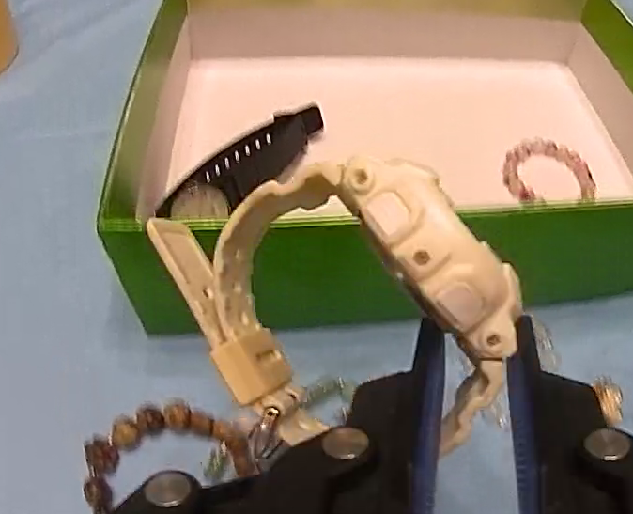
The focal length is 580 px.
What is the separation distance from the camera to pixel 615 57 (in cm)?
30.7

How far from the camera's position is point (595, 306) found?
0.25 m

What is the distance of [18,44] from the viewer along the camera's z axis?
1.256 feet

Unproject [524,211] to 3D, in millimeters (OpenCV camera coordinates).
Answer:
(73, -16, 194)

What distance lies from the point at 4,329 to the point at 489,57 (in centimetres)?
34.3

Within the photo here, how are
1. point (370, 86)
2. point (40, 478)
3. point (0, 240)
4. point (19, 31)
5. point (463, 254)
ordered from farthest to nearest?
point (19, 31) → point (370, 86) → point (0, 240) → point (40, 478) → point (463, 254)

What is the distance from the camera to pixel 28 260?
268mm

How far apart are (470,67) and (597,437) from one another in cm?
33.8

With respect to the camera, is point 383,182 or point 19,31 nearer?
point 383,182

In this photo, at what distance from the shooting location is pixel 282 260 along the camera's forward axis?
0.679 ft

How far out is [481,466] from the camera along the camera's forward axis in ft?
0.69

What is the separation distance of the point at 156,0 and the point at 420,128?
247 millimetres

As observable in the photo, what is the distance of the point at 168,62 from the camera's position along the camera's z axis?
0.30 meters

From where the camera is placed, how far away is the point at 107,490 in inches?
7.98

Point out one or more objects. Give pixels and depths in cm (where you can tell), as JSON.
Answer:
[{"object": "cream-white watch", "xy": [398, 230], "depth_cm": 10.2}, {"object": "brown bead bracelet", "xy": [163, 437]}, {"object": "black watch", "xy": [248, 160], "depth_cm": 28.1}, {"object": "pink bead bracelet", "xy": [548, 169]}]

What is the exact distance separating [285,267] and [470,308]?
0.386 feet

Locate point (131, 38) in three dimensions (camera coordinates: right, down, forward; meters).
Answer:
(-0.142, -0.150, 0.385)

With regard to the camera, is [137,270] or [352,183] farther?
[137,270]
